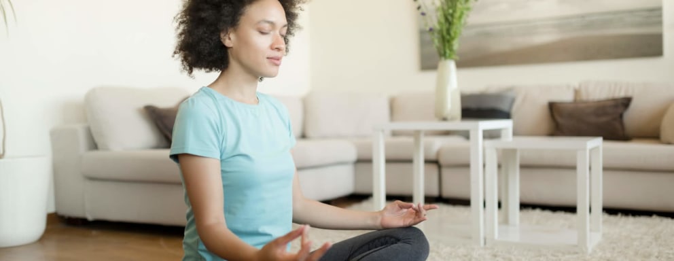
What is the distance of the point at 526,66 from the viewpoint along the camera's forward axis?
4.80 metres

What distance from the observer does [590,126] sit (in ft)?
12.4

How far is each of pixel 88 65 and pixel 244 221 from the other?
3.00 metres

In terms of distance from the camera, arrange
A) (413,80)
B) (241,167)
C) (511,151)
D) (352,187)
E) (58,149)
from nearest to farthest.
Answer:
(241,167) < (511,151) < (58,149) < (352,187) < (413,80)

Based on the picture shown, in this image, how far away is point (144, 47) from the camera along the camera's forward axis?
163 inches

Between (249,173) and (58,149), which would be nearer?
(249,173)

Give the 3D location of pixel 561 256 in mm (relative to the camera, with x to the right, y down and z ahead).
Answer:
(845, 474, 2359)

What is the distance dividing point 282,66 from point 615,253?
11.5 ft

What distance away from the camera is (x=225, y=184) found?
1.13 metres

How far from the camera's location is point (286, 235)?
838 millimetres

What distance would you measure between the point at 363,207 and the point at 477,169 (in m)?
1.25

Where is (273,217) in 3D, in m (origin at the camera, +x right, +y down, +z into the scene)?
(-0.12, 0.16, 1.17)

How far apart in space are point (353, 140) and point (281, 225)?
3.08 metres

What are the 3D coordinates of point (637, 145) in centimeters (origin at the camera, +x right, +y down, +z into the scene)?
(158, 8, 330)

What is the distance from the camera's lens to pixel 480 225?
2.57 meters

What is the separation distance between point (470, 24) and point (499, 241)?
2.76 metres

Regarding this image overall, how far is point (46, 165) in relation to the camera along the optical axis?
3.00 meters

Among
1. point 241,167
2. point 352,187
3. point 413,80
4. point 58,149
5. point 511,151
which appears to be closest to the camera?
point 241,167

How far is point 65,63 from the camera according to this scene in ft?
11.9

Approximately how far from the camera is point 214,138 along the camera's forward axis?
1.08 metres

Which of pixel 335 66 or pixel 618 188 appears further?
pixel 335 66

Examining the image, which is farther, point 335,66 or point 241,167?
point 335,66

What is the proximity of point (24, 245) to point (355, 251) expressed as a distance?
2.31 meters
